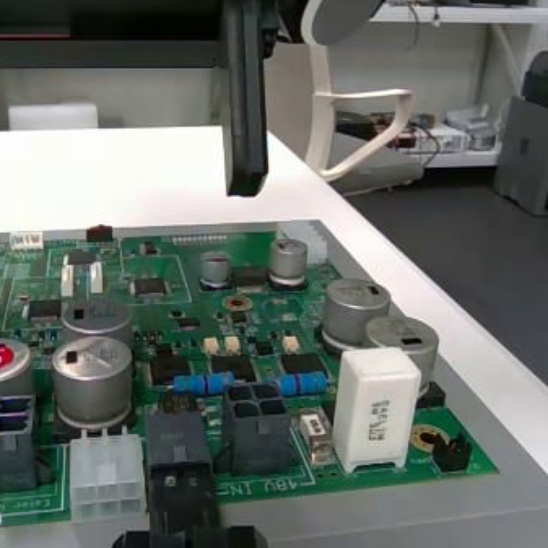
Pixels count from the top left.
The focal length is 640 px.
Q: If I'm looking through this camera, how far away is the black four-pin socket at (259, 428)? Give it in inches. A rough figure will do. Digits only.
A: 5
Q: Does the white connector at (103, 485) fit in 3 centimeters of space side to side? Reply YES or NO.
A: YES
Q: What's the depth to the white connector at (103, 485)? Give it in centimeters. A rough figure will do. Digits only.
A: 12
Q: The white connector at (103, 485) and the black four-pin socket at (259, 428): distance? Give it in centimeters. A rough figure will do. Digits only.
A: 3
